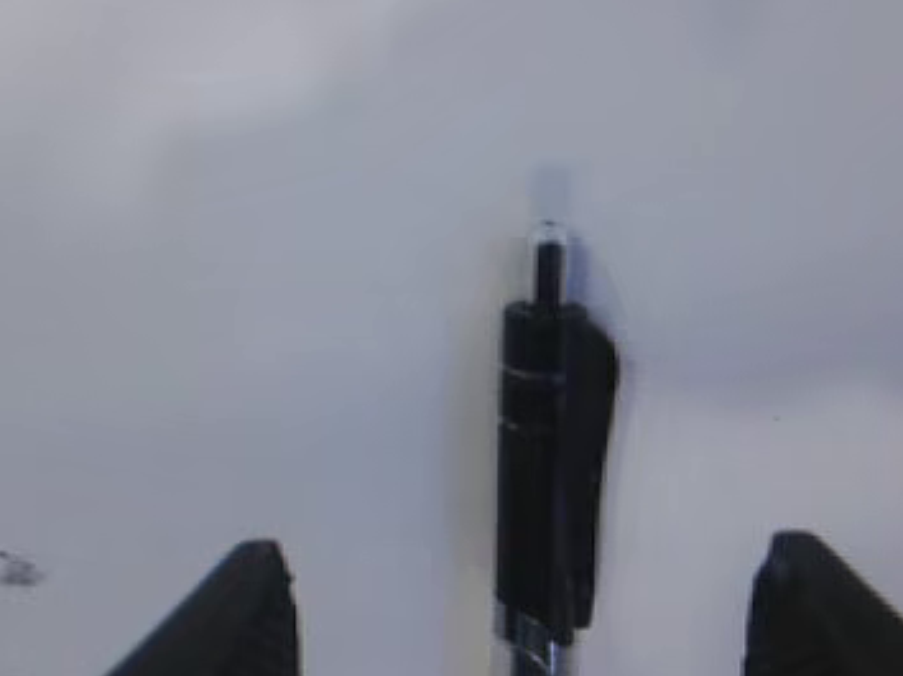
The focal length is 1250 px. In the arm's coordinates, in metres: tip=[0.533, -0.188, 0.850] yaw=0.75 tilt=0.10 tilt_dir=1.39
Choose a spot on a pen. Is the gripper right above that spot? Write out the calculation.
Pen: pixel (547, 488)
Going straight down, the gripper lands at: (478, 351)
Gap right in the image ≈ 0.008 m
Gap up in the image ≈ -0.016 m
Image right, in the arm's axes = (cos(yaw), sin(yaw)) = (cos(0.75), sin(0.75)) = (0.732, 0.682)
Image up, in the arm's axes = (-sin(yaw), cos(yaw)) = (-0.682, 0.732)
Move = gap right * image right + gap up * image up = 0.008 * (0.732, 0.682) + (-0.016) * (-0.682, 0.732) = (0.017, -0.006) m
Goal = tip + move = (0.533, -0.188) + (0.017, -0.006) = (0.550, -0.194) m
Length of the move = sqrt(0.017^2 + (-0.006)^2) = 0.018 m
Lined up (within 0.02 m)? 0.018 < 0.02, so yes
